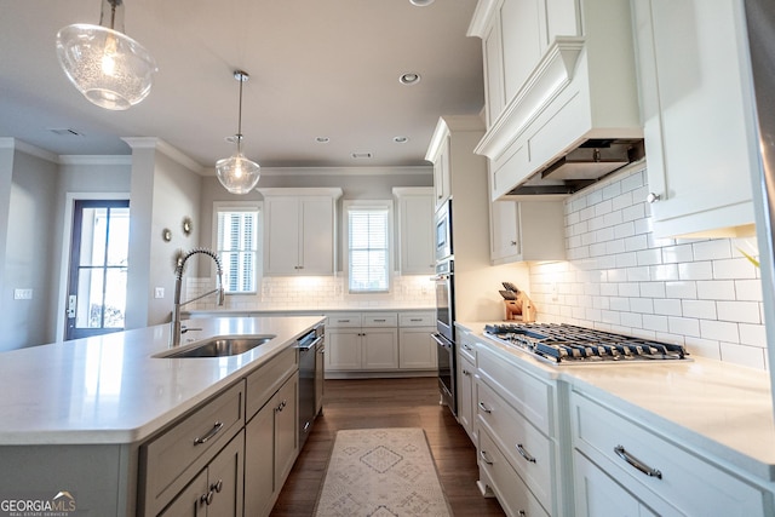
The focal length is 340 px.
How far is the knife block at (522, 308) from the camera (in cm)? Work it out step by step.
Endpoints: (504, 308), (535, 308)
Actual size: about 24.1 cm
Apparent size = 535 - 504 = 31 px
Distance = focal length * actual size / apparent size = 340 * 24.1 / 31 = 264.3 cm
